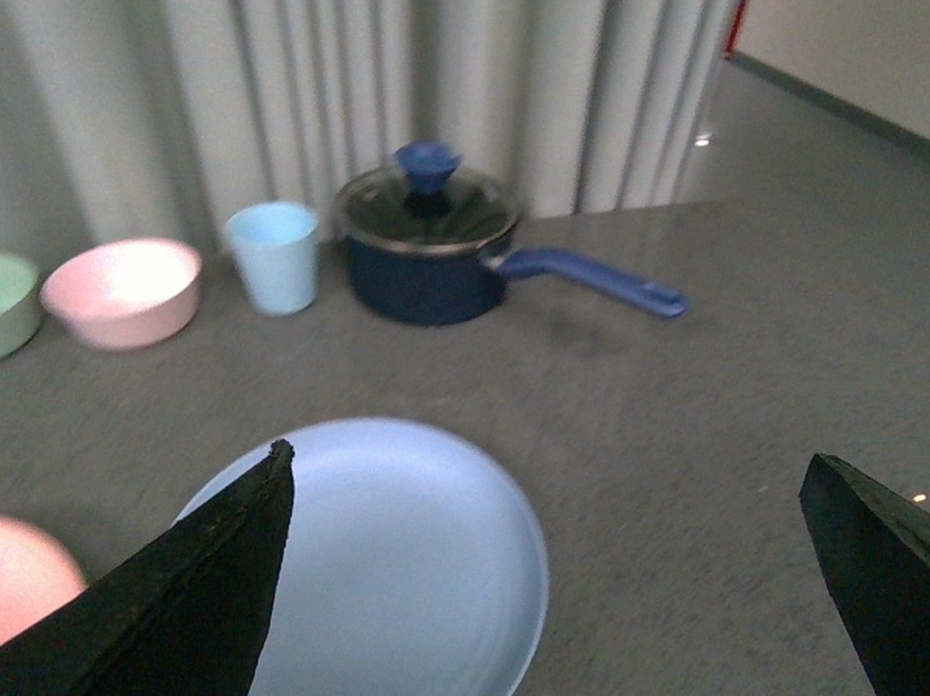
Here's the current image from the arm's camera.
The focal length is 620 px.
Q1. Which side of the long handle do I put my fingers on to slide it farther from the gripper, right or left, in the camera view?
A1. Left

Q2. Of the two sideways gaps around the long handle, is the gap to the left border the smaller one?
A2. No

